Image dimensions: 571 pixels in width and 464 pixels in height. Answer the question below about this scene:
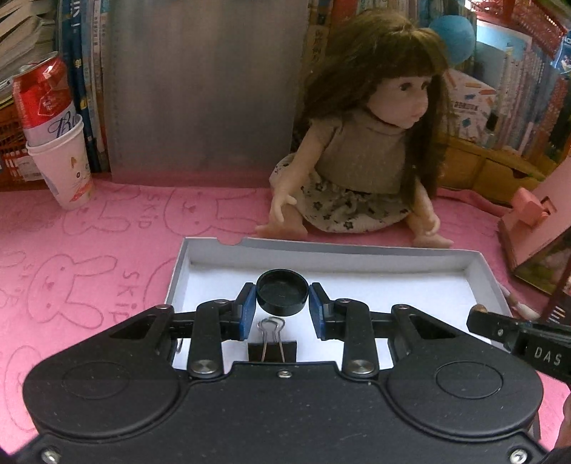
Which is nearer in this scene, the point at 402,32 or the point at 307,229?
the point at 402,32

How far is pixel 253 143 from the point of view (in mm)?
303

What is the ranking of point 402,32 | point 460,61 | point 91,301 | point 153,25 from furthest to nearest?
point 460,61 → point 153,25 → point 91,301 → point 402,32

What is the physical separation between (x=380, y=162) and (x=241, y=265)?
0.544ft

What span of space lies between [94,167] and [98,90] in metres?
0.106

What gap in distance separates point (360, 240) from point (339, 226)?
0.090ft

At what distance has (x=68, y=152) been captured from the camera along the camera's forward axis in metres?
0.206

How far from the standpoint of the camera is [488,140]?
324 millimetres

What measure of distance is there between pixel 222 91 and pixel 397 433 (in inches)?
12.27

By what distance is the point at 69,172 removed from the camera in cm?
21.9

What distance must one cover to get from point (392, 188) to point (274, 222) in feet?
0.441

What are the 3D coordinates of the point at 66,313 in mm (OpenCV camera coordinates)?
(-190, 77, 163)

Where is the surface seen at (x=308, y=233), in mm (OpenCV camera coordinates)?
(23, 8, 265)

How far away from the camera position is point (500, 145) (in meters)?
0.338

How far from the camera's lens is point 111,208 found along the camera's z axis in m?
0.257

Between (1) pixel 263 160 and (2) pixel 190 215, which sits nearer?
(2) pixel 190 215

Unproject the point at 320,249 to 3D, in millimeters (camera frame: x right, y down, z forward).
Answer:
(29, 20, 219)

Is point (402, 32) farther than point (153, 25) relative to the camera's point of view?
No

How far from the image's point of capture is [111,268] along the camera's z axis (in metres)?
0.206

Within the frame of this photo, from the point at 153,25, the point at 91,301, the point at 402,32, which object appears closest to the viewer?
the point at 402,32

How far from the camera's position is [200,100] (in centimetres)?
26.8

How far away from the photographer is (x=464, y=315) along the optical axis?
0.215 metres

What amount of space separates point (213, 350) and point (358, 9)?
32.9 cm
